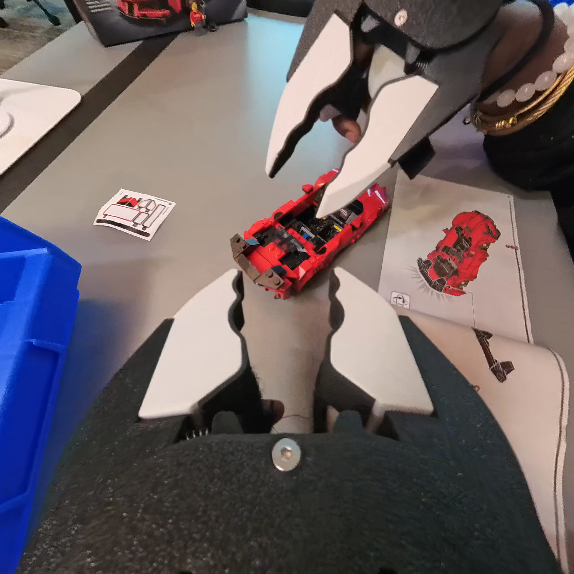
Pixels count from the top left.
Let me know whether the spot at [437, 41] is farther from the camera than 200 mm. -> No
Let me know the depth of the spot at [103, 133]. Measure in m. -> Roughly 0.304 m from the viewpoint.
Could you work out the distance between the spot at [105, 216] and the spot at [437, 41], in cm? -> They're about 28.9 cm apart.
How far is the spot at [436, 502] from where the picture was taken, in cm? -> Its depth is about 4.3 cm.
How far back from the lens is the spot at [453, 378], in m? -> Estimated at 0.069 m.
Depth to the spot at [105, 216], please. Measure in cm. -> Somewhere near 24.1 cm.
